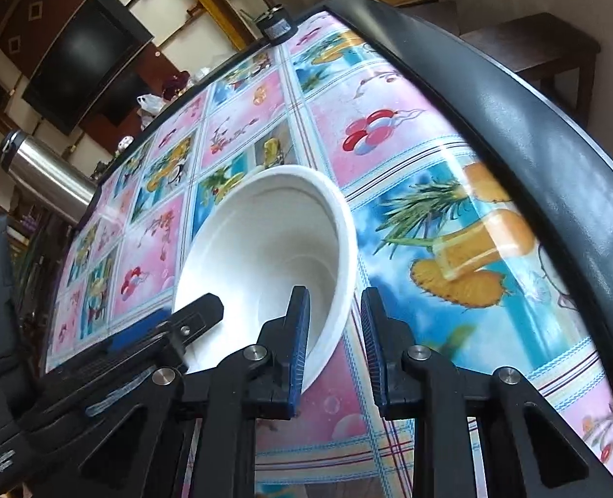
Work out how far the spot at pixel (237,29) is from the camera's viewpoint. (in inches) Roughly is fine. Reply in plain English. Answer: The depth is 67 inches.
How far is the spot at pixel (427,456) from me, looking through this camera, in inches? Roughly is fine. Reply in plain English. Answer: Roughly 2 inches from the viewpoint.
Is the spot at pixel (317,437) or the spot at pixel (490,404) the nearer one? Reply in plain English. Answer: Pretty sure it's the spot at pixel (490,404).
